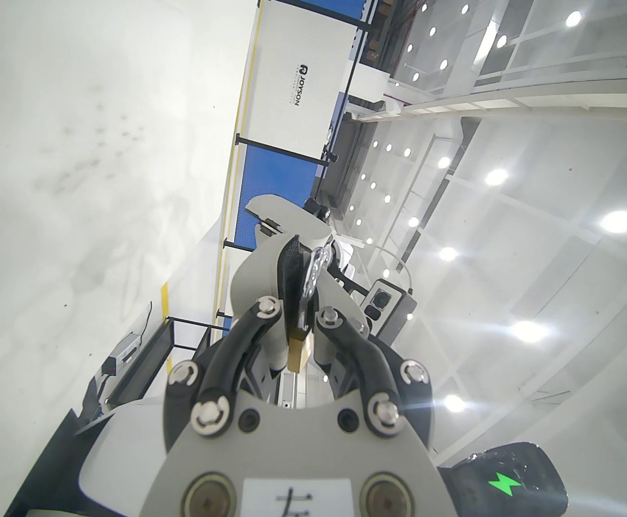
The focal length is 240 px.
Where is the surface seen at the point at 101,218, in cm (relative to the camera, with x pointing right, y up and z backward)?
(-18.6, 3.7, -20.5)

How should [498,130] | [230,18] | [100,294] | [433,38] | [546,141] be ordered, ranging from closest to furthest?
1. [100,294]
2. [230,18]
3. [546,141]
4. [498,130]
5. [433,38]

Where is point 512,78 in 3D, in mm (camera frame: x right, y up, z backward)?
(5390, 4728, -5504)

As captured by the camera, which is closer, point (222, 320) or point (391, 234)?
point (222, 320)

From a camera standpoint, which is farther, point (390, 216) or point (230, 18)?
point (390, 216)

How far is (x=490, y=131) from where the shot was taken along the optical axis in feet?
21.765

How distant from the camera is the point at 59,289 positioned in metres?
0.180

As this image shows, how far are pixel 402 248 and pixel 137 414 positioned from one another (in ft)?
30.964

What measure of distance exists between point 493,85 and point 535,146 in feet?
6.785

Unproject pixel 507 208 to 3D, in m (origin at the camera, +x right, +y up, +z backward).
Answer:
(5.635, 1.425, -6.233)

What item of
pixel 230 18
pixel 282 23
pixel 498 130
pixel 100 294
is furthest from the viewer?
pixel 498 130

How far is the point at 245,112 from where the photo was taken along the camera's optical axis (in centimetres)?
289.9

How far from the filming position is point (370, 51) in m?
9.169

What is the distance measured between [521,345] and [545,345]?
533 millimetres

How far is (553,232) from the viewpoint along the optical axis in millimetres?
5353

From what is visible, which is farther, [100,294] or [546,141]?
[546,141]

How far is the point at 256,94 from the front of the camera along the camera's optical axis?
2.781 meters

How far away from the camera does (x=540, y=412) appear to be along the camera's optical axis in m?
5.436

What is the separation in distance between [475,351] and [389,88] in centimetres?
943.6

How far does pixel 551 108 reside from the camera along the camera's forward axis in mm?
5249

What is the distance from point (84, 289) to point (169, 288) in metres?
2.263

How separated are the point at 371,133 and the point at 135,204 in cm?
1182.5

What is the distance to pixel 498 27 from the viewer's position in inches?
234.04
